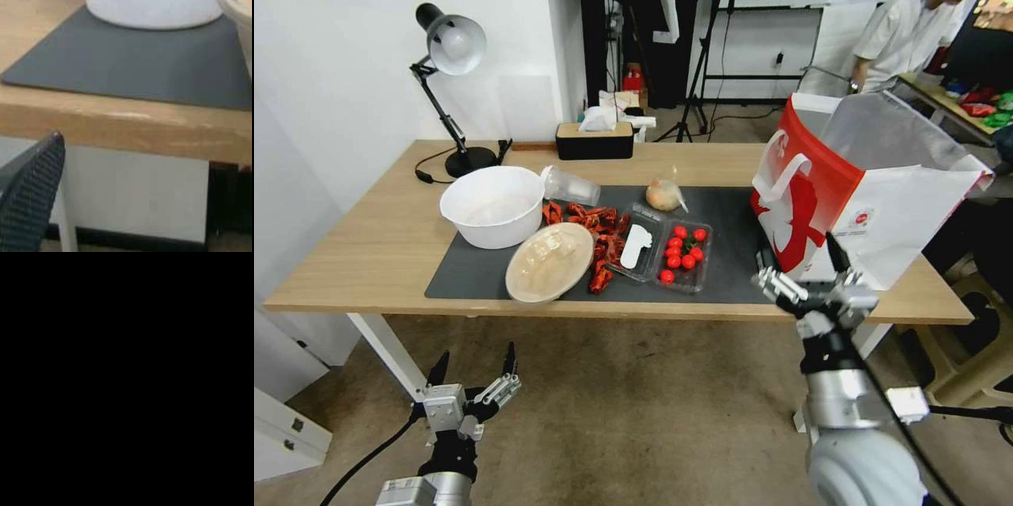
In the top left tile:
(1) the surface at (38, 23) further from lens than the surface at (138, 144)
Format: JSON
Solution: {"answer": true}
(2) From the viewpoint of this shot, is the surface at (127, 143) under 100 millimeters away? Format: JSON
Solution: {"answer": false}
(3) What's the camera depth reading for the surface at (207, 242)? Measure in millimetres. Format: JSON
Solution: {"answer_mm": 1148}
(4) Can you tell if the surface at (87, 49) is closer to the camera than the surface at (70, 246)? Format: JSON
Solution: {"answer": true}
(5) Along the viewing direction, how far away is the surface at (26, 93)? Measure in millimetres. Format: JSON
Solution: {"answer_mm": 295}
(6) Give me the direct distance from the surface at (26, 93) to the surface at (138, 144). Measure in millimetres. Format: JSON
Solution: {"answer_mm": 102}
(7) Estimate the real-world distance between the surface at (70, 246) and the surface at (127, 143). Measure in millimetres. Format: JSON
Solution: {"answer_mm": 959}
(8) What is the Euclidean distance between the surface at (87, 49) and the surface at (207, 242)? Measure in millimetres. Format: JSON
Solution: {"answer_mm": 923}
